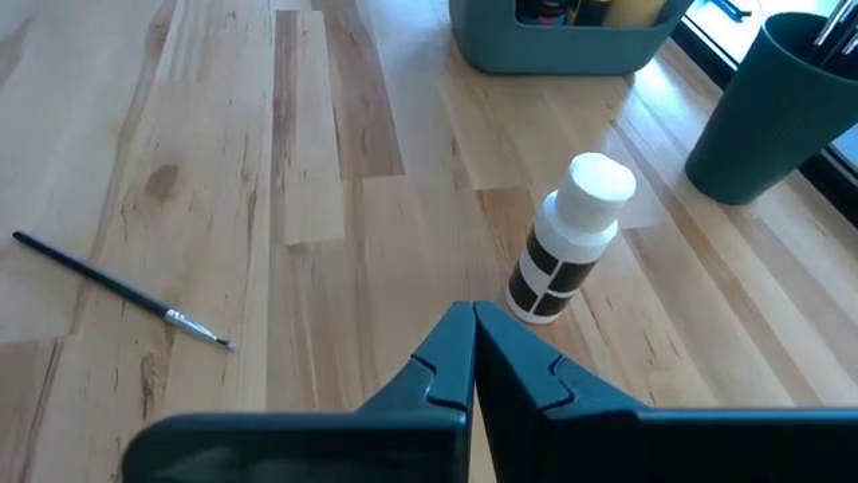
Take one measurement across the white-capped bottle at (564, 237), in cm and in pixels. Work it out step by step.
Physical size ~ 3.2 cm
Endpoints: (537, 219), (598, 259)
Apparent size = sqrt((598 - 537)**2 + (259 - 219)**2) = 73 px
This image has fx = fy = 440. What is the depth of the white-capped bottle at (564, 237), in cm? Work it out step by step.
Depth = focal length * physical size / apparent size = 440 * 3.2 / 73 = 19.3 cm
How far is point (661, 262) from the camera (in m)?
0.277
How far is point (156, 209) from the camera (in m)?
0.258
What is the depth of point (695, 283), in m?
0.270
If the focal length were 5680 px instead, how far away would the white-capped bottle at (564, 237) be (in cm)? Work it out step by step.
Depth = focal length * physical size / apparent size = 5680 * 3.2 / 73 = 249.0 cm
